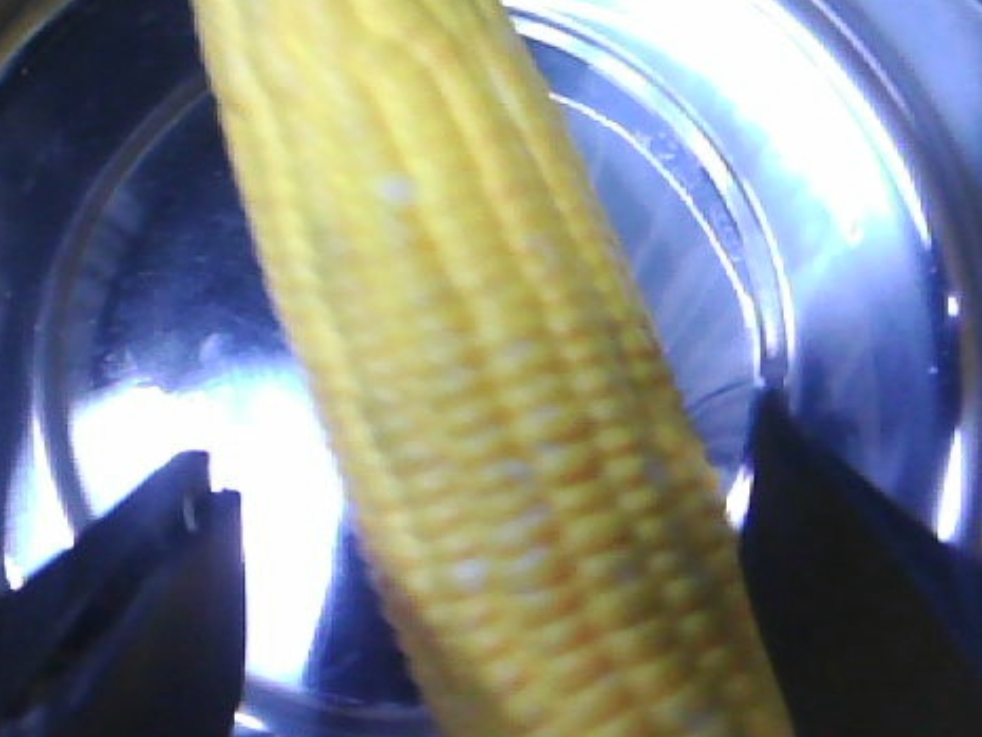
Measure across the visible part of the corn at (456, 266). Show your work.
Physical size ≈ 3.7 cm
Opposite edges: (286, 329), (602, 214)
Size in the image = √((602 - 286)² + (329 - 214)²) = 336 px
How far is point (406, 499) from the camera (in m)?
0.105
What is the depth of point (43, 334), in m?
0.178
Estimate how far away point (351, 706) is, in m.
0.163
